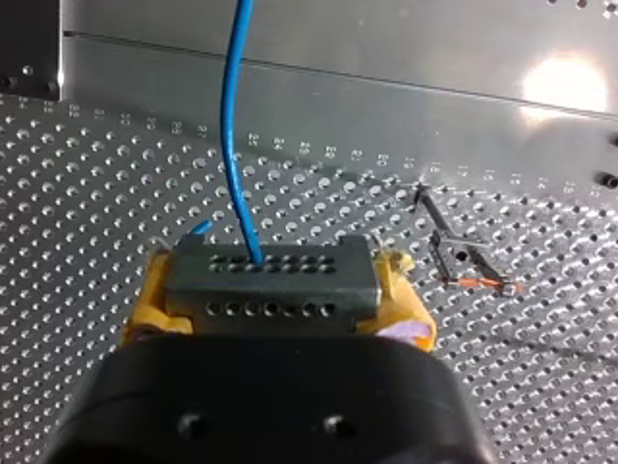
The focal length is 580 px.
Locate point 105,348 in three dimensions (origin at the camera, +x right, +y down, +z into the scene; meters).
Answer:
(-0.186, 0.107, 0.519)

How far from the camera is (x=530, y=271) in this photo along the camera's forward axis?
1.572 feet

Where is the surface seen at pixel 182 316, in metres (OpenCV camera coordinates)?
(-0.027, 0.018, 0.123)

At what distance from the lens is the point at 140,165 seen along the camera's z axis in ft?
1.518

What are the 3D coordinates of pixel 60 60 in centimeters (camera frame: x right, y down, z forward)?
(-18.9, -13.0, 43.8)

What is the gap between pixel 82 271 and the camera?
19.50 inches

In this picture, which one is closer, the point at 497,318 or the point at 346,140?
the point at 346,140

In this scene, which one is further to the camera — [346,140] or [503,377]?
[503,377]

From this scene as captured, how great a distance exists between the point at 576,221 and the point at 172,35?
0.338 metres

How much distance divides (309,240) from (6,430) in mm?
359

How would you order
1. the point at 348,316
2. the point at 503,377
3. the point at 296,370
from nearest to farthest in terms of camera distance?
the point at 296,370 → the point at 348,316 → the point at 503,377

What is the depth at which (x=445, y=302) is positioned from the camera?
1.613 feet

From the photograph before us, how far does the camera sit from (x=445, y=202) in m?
0.464

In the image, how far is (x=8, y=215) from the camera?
0.482 metres

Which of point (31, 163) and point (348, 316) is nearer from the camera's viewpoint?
point (348, 316)

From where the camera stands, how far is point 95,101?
0.448 meters

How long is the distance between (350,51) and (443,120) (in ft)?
0.283

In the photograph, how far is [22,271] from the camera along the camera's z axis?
1.634 feet

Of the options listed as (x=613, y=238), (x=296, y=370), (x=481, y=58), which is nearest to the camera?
(x=296, y=370)

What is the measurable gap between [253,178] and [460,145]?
0.526 feet

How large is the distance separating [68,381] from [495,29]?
1.533ft

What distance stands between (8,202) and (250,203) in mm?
204

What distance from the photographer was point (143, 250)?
1.602 feet
